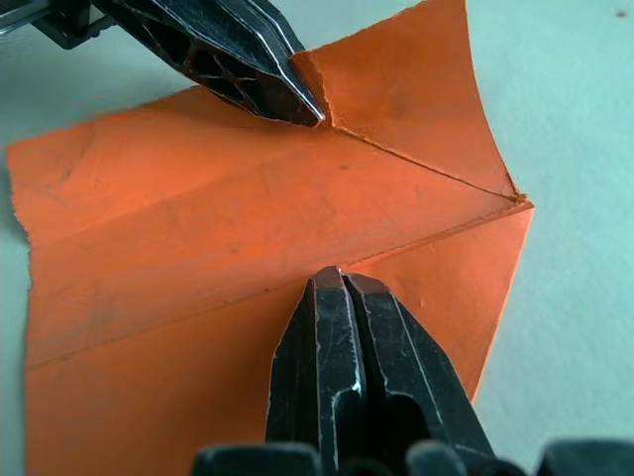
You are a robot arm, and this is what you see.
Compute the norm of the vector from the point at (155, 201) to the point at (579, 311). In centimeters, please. 13.0 cm or so.
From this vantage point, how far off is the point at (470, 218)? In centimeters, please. Its depth is about 11.0 cm.
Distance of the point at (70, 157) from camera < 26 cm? Yes
